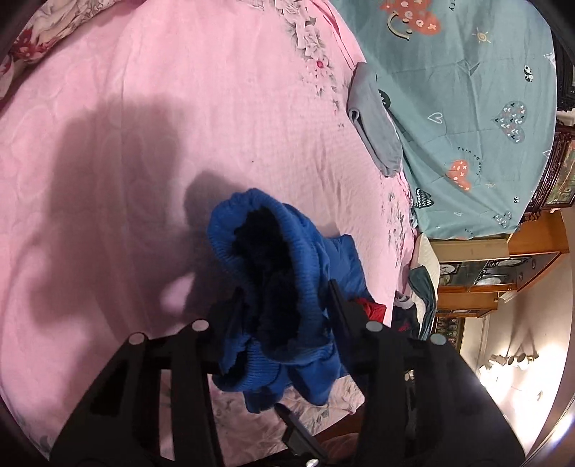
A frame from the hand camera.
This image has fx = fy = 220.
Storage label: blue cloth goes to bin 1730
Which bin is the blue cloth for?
The blue cloth goes to bin 1730.
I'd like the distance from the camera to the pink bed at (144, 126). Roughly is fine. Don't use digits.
Eleven centimetres.
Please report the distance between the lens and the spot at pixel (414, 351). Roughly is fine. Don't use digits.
Six centimetres.
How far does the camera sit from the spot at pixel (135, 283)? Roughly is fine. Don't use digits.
Eleven centimetres.
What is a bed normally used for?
Sleeping or resting
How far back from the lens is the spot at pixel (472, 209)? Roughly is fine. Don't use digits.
Seventy-four centimetres.
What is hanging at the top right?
A light blue patterned curtain
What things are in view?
A pink bed cover, a crumpled blue cloth, a folded grey cloth, a light blue patterned curtain, wooden furniture and a black gripper are in view.
